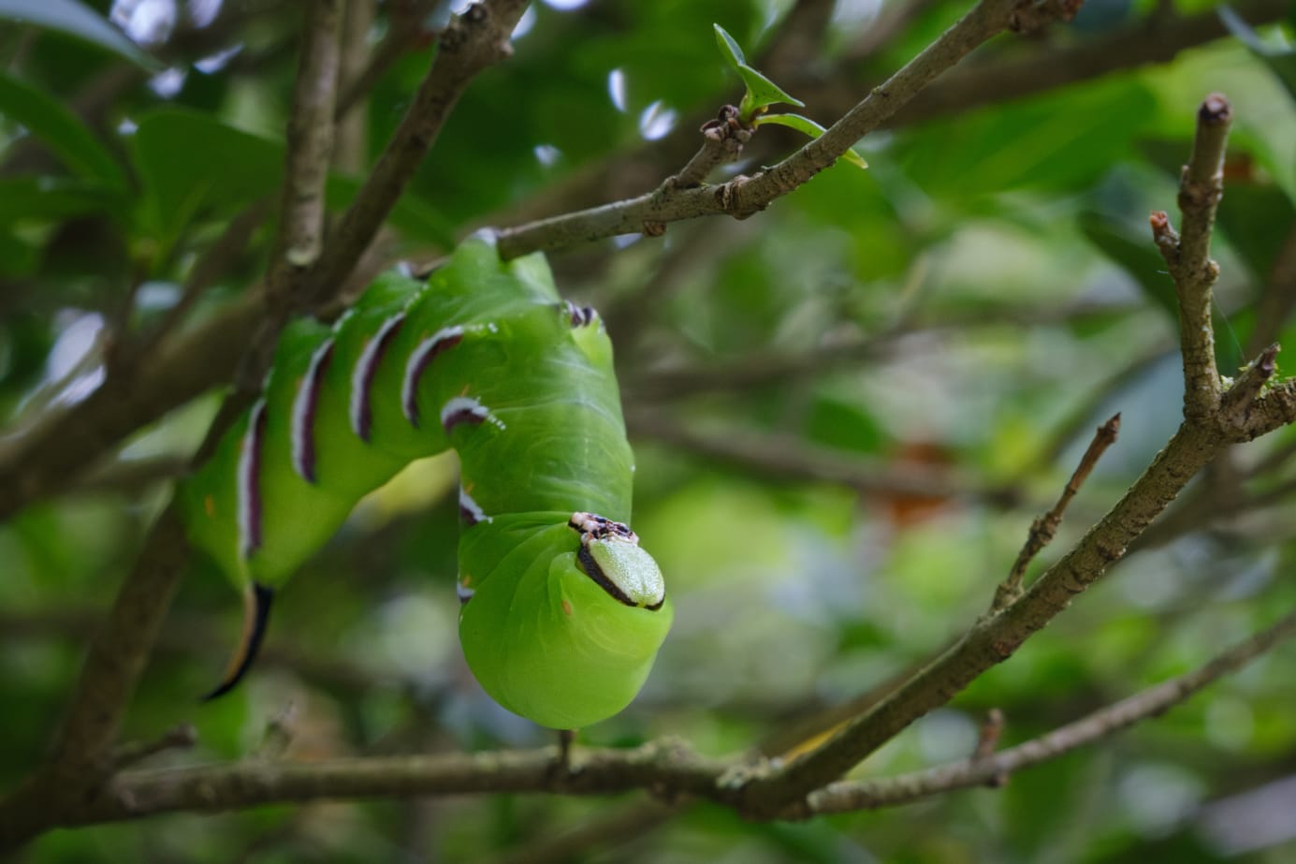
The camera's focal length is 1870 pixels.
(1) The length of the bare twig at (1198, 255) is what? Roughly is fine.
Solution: 26 millimeters
